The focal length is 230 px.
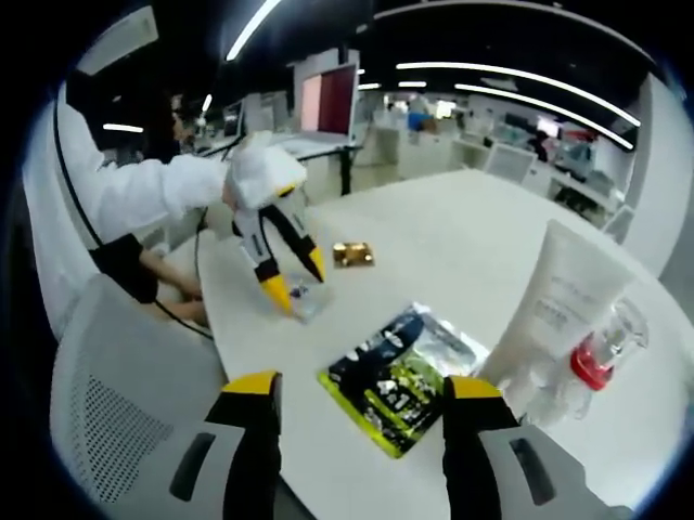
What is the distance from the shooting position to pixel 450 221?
0.487 meters

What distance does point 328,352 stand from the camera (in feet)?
0.790

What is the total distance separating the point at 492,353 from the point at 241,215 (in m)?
0.284

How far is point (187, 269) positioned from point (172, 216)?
2.069 ft

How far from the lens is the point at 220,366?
0.219 m

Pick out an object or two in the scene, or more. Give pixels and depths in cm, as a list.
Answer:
- pouch (396, 379): 21.2 cm

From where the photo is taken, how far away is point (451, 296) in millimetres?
306

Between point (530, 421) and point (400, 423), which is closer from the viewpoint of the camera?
point (530, 421)

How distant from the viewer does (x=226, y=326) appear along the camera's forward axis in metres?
0.261

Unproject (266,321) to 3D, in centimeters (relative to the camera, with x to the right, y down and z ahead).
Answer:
(-12.2, 6.6, 27.2)

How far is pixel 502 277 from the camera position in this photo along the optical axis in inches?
13.19

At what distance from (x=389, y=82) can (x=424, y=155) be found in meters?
2.808

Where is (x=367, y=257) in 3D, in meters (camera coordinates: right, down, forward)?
(0.010, -0.021, 0.374)

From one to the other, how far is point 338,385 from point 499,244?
41.3cm

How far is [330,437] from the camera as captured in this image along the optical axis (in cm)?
16.7

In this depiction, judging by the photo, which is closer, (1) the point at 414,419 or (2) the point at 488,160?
(1) the point at 414,419

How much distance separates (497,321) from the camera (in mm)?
268
